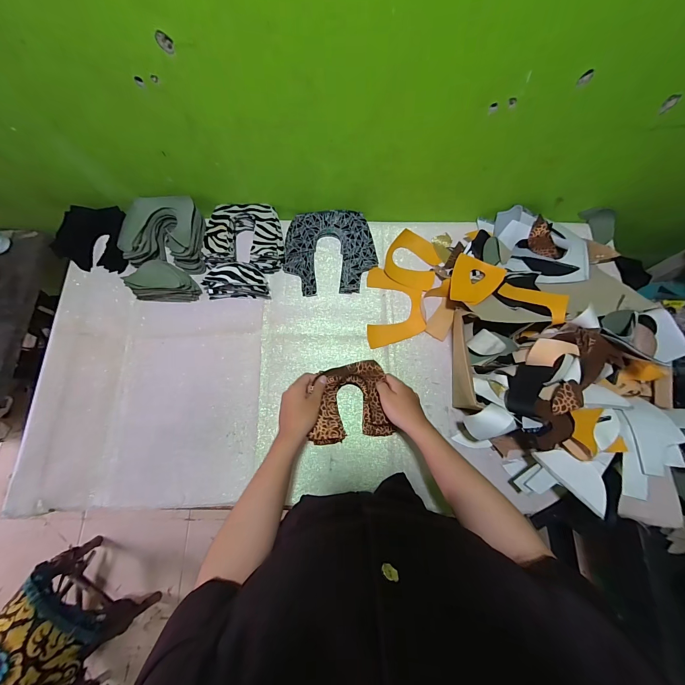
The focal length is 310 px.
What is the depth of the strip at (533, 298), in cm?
57.4
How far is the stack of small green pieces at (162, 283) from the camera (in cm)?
62.4
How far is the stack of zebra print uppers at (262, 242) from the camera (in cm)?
66.3
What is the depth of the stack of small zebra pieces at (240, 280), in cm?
63.0
